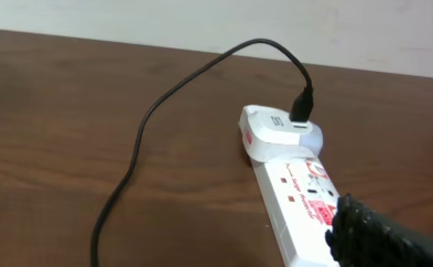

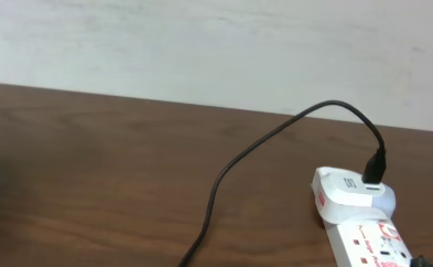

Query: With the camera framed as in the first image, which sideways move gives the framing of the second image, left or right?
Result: left
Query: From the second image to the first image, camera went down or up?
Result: down
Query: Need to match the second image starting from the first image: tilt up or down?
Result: up
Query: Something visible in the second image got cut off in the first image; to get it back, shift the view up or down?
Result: up
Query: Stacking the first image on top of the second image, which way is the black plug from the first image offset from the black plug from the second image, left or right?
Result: left
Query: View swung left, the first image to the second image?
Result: yes
